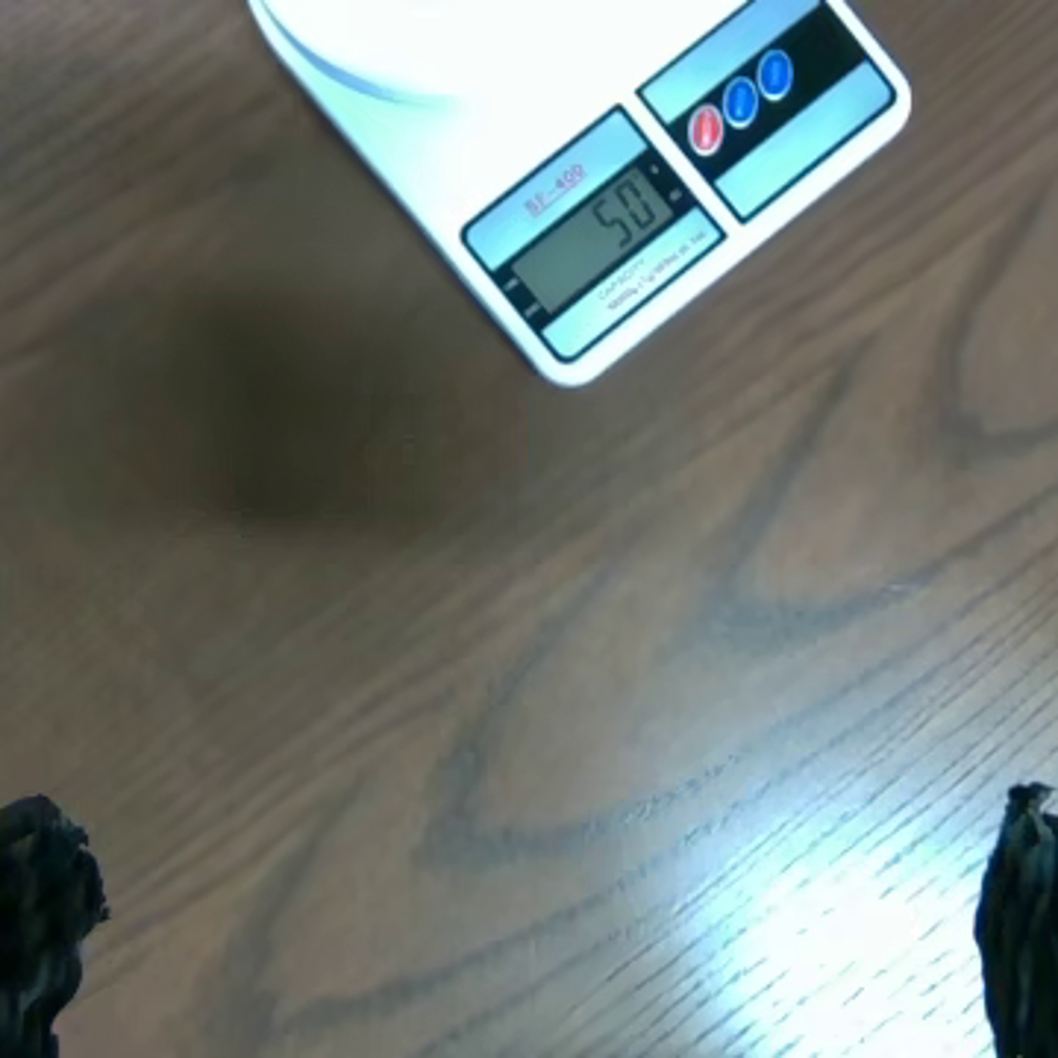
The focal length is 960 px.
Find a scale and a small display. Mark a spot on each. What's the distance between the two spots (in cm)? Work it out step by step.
Scale: at (603, 136), depth ≈ 30.4 cm
Small display: at (624, 216), depth ≈ 30.4 cm
Gap in the image plane ≈ 2.6 cm
Depth gap = 30.4 − 30.4 = 0.0 cm
Total distance = √(gap in the image plane² + depth gap²) = √(2.6² + 0.0²) = 2.6 cm
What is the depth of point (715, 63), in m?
0.305
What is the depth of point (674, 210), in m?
0.305
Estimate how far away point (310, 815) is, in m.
0.309
